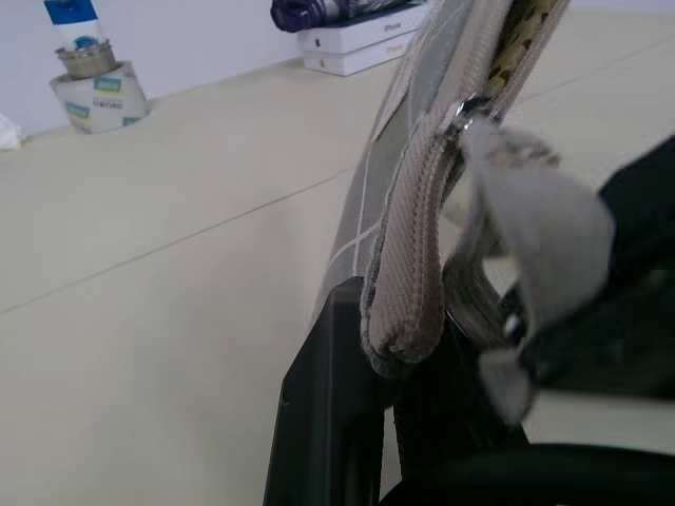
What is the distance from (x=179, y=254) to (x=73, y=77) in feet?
1.09

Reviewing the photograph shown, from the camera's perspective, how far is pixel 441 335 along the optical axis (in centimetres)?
6.2

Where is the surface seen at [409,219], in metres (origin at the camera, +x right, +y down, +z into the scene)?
(0.011, -0.005, 0.065)

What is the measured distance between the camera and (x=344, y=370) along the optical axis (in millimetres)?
58

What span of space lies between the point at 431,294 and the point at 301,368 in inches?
0.89

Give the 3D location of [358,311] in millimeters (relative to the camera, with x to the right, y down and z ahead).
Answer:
(3, 9, 66)

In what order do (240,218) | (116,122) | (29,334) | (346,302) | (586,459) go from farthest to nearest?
(116,122) > (240,218) > (29,334) > (346,302) > (586,459)

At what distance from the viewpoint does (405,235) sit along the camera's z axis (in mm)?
64

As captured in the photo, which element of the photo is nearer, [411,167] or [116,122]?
[411,167]

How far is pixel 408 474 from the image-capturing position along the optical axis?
0.06 m

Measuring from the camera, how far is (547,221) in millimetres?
76

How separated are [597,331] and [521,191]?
30 millimetres

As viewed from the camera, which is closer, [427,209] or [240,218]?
[427,209]

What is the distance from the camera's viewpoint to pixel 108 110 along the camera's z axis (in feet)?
1.53

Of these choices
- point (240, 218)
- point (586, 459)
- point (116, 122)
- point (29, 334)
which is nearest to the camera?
point (586, 459)

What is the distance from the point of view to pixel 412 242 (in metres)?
0.06

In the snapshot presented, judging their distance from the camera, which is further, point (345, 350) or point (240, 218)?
point (240, 218)

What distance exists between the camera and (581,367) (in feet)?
0.25

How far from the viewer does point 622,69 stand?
402 mm

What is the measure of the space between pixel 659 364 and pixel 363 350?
0.174 feet

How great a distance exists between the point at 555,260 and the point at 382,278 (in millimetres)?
37

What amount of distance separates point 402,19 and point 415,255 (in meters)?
0.56

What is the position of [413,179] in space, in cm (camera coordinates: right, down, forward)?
(1.2, -1.2, 6.6)
